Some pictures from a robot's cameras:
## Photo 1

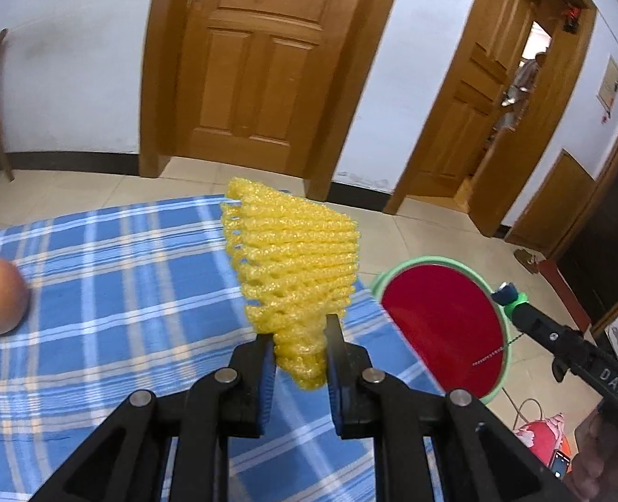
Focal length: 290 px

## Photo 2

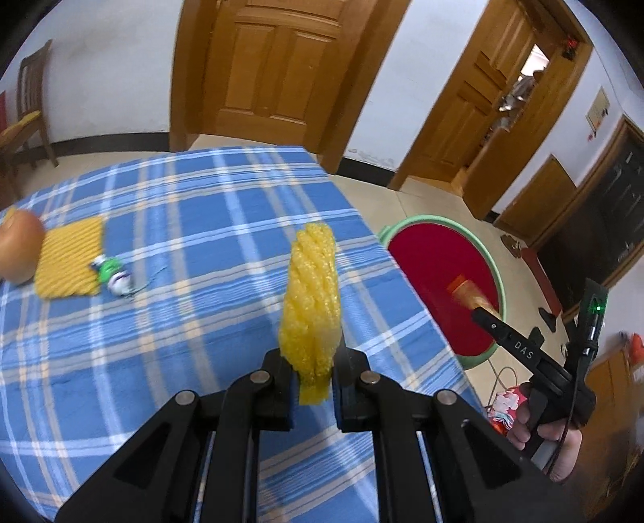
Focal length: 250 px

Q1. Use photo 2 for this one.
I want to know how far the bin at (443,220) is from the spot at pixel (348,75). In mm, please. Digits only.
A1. 1152

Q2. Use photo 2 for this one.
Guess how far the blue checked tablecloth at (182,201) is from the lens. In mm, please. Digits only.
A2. 230

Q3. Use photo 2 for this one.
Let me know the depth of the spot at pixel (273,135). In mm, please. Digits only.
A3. 1354

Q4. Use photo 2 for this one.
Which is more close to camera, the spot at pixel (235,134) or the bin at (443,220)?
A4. bin at (443,220)

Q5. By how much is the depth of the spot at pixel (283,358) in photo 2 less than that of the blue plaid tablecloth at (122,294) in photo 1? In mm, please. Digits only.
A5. 141

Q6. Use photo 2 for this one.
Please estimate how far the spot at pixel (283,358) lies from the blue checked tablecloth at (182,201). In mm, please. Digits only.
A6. 220

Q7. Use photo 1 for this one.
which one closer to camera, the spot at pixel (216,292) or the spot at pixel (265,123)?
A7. spot at pixel (216,292)

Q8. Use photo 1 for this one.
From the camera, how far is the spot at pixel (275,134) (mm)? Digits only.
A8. 1429

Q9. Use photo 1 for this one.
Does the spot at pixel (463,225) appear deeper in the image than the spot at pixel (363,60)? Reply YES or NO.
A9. YES

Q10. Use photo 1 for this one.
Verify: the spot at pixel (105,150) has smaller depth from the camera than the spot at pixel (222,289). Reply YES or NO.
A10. NO

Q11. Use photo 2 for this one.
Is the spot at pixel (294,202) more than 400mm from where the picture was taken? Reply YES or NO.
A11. NO

